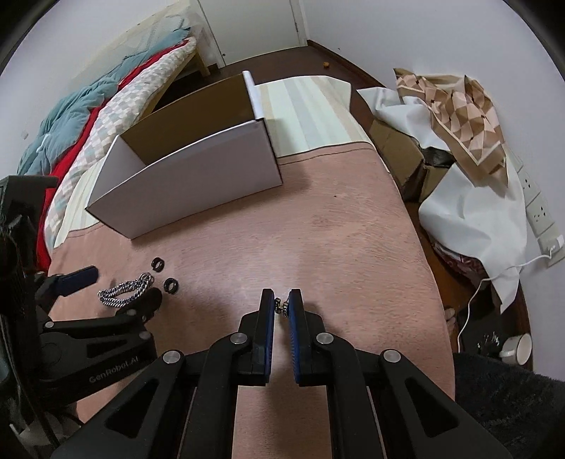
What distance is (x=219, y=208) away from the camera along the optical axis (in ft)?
0.630

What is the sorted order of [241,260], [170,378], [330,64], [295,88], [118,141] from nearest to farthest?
[170,378], [241,260], [118,141], [295,88], [330,64]

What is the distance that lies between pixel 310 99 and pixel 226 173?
0.181 m

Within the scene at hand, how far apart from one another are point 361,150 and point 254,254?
141 millimetres

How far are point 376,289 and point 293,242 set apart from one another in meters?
0.069

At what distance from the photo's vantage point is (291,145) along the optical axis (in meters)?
0.210

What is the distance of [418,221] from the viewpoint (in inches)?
23.36

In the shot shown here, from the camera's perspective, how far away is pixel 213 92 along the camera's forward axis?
0.638ft

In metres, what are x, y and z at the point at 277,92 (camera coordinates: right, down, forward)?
(-0.005, -0.222, 0.274)

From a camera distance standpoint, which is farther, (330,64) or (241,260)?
(330,64)

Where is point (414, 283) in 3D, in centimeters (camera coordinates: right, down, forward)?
(9.4, 3.1, 13.0)

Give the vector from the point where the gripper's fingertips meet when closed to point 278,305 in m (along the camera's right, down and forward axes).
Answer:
(-0.002, 0.004, 0.004)

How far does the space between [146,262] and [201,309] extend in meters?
0.084

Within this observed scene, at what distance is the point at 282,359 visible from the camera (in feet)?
0.419

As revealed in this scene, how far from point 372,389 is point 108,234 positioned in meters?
0.311

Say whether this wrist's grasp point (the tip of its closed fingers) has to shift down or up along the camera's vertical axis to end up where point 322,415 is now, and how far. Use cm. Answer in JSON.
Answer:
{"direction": "down", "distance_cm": 7.7}

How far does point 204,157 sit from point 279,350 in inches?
5.65

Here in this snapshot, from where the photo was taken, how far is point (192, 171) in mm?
151

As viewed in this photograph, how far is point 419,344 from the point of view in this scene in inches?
4.39

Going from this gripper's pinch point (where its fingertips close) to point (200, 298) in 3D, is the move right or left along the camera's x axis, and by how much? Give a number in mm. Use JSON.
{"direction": "left", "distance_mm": 64}

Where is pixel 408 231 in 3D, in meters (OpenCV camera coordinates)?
(0.098, -0.007, 0.147)

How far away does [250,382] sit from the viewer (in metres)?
0.066

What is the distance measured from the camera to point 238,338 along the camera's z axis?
0.080m

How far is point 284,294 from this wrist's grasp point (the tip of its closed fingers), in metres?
0.018

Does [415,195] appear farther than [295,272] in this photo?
Yes

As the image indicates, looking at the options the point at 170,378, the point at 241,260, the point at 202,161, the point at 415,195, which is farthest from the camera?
the point at 415,195

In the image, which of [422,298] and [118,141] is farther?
[118,141]
